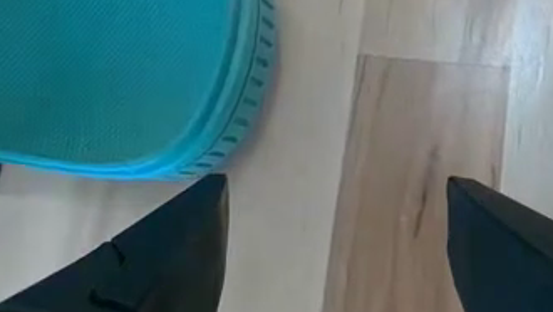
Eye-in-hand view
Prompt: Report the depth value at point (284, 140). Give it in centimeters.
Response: Roughly 16.0 cm.

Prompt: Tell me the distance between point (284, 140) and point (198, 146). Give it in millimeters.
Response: Around 29 mm, point to point.

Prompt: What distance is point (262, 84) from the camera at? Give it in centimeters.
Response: It's 14.9 cm away.

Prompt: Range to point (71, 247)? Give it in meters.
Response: Close to 0.174 m.

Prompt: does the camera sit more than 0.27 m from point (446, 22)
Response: no

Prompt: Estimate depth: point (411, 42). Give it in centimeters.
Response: The depth is 15.4 cm.

